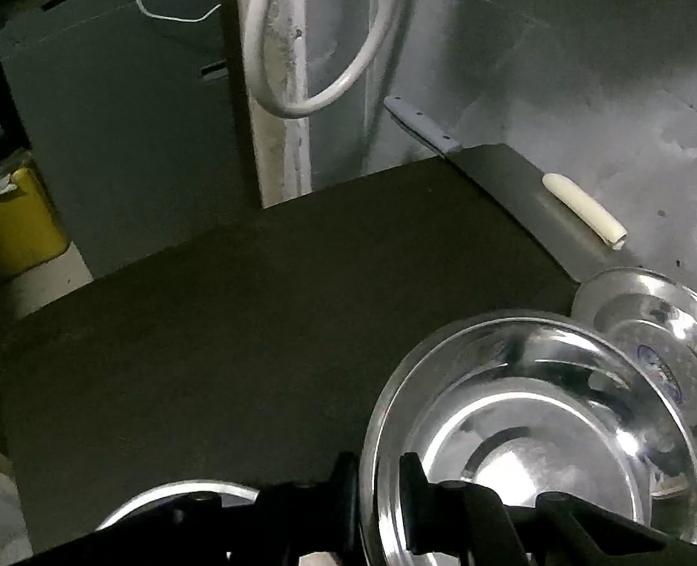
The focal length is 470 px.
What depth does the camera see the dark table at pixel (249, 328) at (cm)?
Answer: About 29.4 cm
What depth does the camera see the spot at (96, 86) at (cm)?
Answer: About 74.4 cm
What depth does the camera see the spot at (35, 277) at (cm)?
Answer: About 133.0 cm
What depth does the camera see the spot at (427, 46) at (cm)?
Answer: About 48.1 cm
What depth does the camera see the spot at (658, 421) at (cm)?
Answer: About 17.3 cm
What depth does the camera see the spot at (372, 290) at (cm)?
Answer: About 31.5 cm
